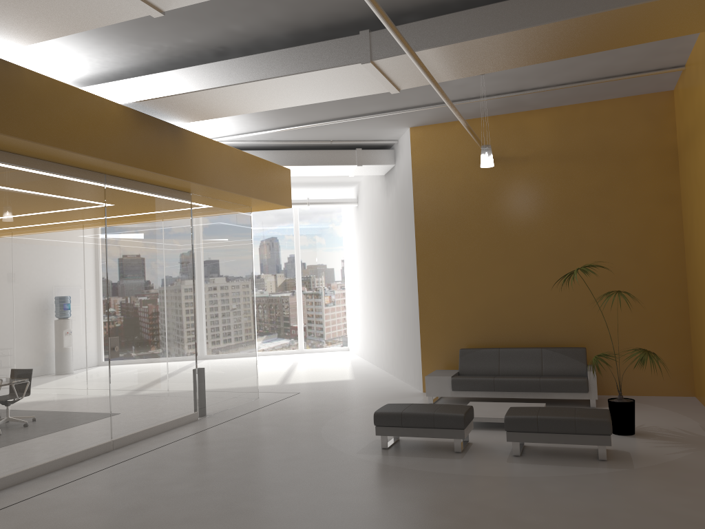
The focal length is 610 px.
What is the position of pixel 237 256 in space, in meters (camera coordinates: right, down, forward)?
(-1.89, -0.13, 10.05)

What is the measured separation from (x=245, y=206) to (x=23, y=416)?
17.0 ft

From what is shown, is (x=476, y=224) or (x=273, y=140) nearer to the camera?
(x=476, y=224)

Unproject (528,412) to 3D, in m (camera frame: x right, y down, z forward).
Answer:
(1.81, 1.52, 6.27)

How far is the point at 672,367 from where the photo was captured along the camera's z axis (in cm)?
894

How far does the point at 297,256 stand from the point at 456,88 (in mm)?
10274

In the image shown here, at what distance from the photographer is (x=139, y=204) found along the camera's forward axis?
789cm

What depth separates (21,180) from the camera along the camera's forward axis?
625 centimetres

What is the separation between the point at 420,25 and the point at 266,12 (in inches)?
59.2

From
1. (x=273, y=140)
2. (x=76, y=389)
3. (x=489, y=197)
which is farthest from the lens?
(x=273, y=140)

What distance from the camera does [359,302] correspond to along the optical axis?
1606cm

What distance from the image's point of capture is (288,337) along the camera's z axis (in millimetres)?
17944

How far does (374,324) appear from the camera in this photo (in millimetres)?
14229

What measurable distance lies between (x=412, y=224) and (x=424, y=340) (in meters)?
2.00

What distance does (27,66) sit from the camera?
7.05 metres

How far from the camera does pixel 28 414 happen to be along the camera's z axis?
6162mm

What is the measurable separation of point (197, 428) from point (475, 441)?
373 centimetres

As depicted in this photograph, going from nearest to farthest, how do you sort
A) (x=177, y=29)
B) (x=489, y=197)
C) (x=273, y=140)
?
(x=177, y=29)
(x=489, y=197)
(x=273, y=140)

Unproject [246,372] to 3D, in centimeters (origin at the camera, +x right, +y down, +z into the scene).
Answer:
(-176, 178, 1008)

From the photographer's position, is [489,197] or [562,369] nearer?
[562,369]

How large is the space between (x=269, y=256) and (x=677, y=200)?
456 inches

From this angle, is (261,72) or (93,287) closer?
(261,72)

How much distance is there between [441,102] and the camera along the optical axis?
9114mm
